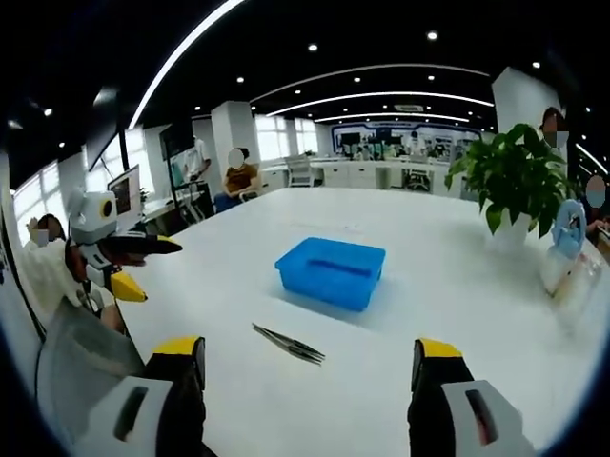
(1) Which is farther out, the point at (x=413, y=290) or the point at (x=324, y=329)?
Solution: point at (x=413, y=290)
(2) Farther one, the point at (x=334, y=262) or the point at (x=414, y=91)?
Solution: point at (x=414, y=91)
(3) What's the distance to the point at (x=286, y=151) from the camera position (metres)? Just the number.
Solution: 5.609
